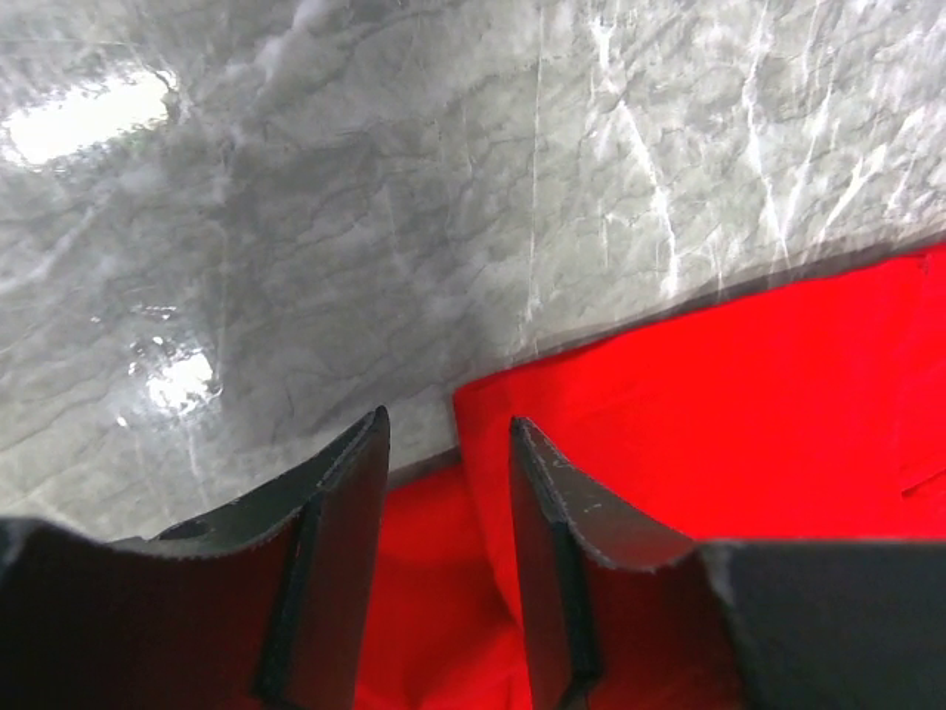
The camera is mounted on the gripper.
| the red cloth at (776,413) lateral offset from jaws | right 11.5 cm |
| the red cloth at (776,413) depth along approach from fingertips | 3.6 cm |
